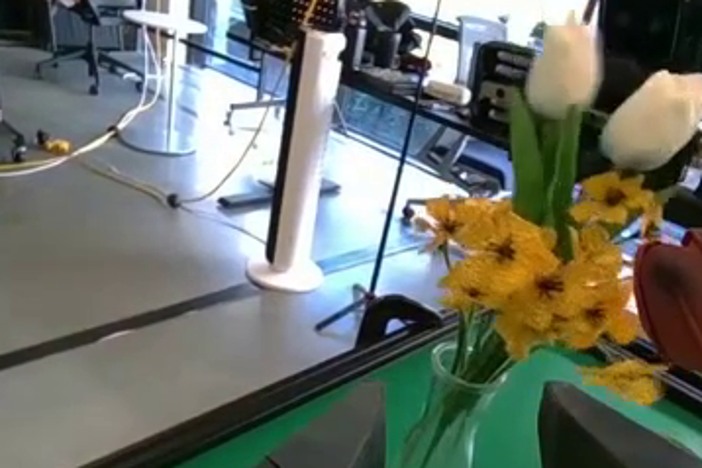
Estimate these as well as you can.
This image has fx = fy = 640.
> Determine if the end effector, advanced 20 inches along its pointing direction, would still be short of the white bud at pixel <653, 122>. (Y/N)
N
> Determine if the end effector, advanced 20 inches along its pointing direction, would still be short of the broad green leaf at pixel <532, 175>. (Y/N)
N
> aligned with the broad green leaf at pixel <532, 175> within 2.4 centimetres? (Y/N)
N
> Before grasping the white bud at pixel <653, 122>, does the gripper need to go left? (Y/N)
N
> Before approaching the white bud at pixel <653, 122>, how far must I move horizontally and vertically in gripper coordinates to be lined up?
right 4.4 inches and up 1.4 inches
